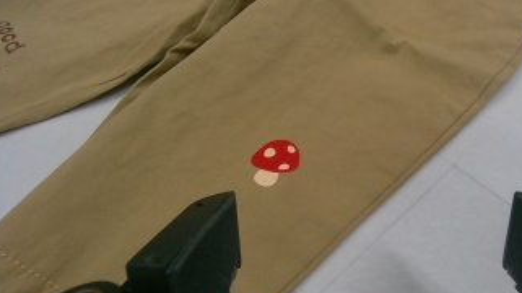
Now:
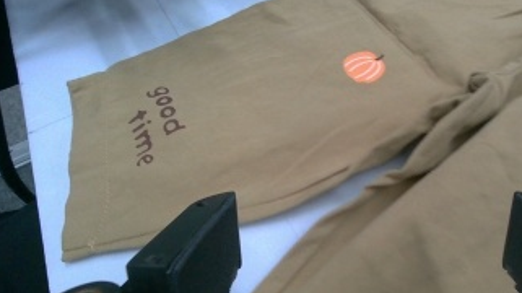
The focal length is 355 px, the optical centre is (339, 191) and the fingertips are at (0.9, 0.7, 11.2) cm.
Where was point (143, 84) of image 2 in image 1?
out of view
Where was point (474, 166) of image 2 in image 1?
[248, 20]
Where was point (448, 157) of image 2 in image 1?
[231, 19]
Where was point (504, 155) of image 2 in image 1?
[270, 8]
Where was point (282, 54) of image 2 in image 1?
out of view
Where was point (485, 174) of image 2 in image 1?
[256, 24]
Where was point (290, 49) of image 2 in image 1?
out of view
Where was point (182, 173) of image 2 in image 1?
[26, 78]
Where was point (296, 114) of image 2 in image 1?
[126, 23]
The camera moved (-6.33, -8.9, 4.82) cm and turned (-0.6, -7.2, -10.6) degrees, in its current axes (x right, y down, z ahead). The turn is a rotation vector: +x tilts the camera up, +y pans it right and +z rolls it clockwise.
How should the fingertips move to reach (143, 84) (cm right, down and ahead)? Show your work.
Match in image 1: out of view, so can't triangulate
Estimated depth ~ 22.7 cm
Right of the camera = (x - centre x) * depth / focal length = (143 - 339) * 22.7 / 355 = -12.5 cm
Down from the camera = (y - centre y) * depth / focal length = (84 - 191) * 22.7 / 355 = -6.8 cm
Offset = (right, down, depth) - fingertips = (-12.5, -6.8, 22.7) - (0.9, 0.7, 11.2) = (-13.4, -7.5, 11.5) cm
Between the fingers? no
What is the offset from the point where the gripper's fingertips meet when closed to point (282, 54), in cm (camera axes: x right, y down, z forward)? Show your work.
Match in image 1: out of view, so can't triangulate
Estimated depth ~ 23.4 cm
Right of the camera = (x - centre x) * depth / focal length = (282 - 339) * 23.4 / 355 = -3.8 cm
Down from the camera = (y - centre y) * depth / focal length = (54 - 191) * 23.4 / 355 = -9.0 cm
Offset = (right, down, depth) - fingertips = (-3.8, -9.0, 23.4) - (0.9, 0.7, 11.2) = (-4.7, -9.7, 12.2) cm
Between the fingers? no
